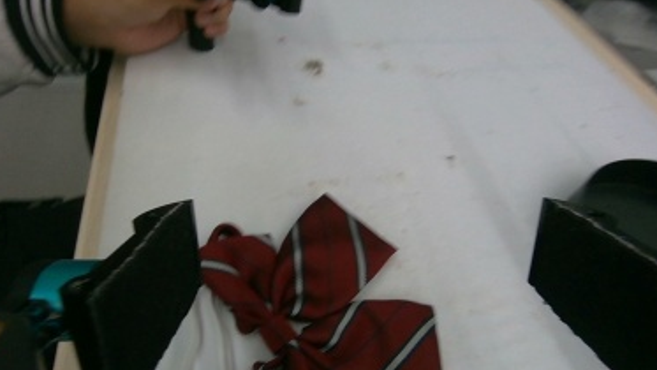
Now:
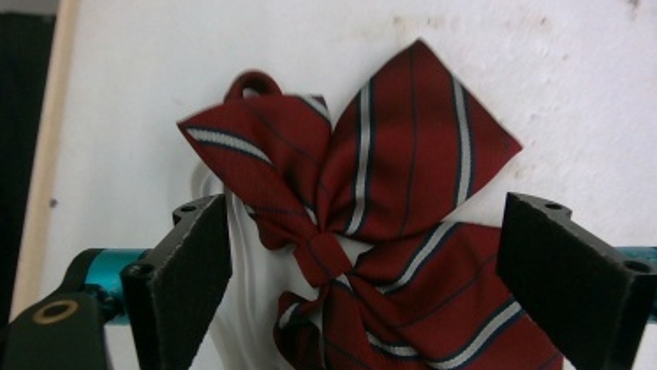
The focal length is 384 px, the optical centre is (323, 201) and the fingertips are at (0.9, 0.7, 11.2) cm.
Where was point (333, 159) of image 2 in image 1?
[279, 270]
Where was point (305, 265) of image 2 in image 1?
[267, 338]
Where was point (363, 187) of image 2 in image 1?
[301, 286]
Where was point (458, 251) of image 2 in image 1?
[365, 318]
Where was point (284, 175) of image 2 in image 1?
[249, 283]
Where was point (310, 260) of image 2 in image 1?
[270, 333]
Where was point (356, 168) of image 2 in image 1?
[294, 275]
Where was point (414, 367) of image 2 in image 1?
out of view
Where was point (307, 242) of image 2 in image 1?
[268, 322]
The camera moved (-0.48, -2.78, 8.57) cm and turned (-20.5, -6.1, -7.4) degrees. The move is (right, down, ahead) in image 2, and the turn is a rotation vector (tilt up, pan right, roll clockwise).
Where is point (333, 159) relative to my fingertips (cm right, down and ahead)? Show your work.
Match in image 1: (279, 270)
Lens distortion: small
With the camera's turn undone = (279, 270) rotated by (20.5, 6.1, 7.4) degrees = (321, 128)
Shift in y = 128 - 159 = -31 px
Pixels from centre = 128 - 201 = -73 px
Depth = (focal length * move down - pixels from centre * move ahead) / shift = (384 * (-2.78) - (-73) * 8.57) / (-31) = (-1067.52 - (-625.61)) / (-31) = -441.91 / (-31) = 14.3 cm
Right of the camera = (x - centre x) * depth / focal length = (333 - 323) * 14.3 / 384 = 0.4 cm
Down from the camera = (y - centre y) * depth / focal length = (159 - 201) * 14.3 / 384 = -1.6 cm
From the fingertips = (right, down, depth) - fingertips = (0.4, -1.6, 14.3) - (0.9, 0.7, 11.2) = (-0.5, -2.3, 3.1) cm
Between the fingers? no
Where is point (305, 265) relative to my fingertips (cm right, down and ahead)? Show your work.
Match in image 1: (267, 338)
Lens distortion: small
With the camera's turn undone = (267, 338) rotated by (20.5, 6.1, 7.4) degrees = (303, 190)
Shift in y = 190 - 265 = -75 px
Pixels from centre = 190 - 201 = -11 px
Depth = (focal length * move down - pixels from centre * move ahead) / shift = (384 * (-2.78) - (-11) * 8.57) / (-75) = (-1067.52 - (-94.27)) / (-75) = -973.25 / (-75) = 13.0 cm
Right of the camera = (x - centre x) * depth / focal length = (305 - 323) * 13.0 / 384 = -0.6 cm
Down from the camera = (y - centre y) * depth / focal length = (265 - 201) * 13.0 / 384 = 2.2 cm
From the fingertips = (right, down, depth) - fingertips = (-0.6, 2.2, 13.0) - (0.9, 0.7, 11.2) = (-1.5, 1.5, 1.8) cm
Between the fingers? no
